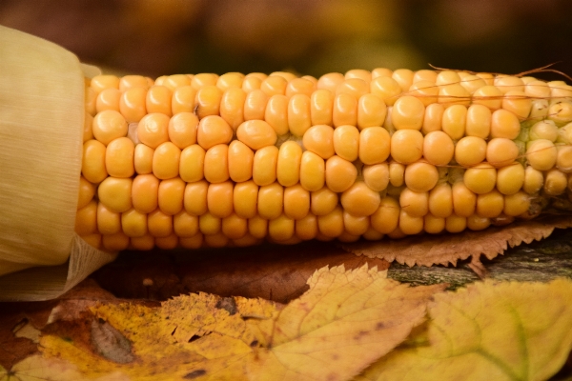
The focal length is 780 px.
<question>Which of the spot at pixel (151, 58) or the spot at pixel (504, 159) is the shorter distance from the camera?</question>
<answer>the spot at pixel (504, 159)</answer>
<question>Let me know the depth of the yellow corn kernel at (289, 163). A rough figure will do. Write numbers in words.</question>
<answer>nineteen centimetres</answer>
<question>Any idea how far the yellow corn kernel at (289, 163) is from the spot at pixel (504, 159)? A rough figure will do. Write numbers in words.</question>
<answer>five centimetres</answer>
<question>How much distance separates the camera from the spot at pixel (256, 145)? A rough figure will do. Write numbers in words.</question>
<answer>nineteen centimetres</answer>
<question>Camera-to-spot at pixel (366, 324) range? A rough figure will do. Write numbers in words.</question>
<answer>seventeen centimetres</answer>
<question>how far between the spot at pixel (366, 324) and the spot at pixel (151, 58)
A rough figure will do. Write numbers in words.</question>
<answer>twelve centimetres</answer>
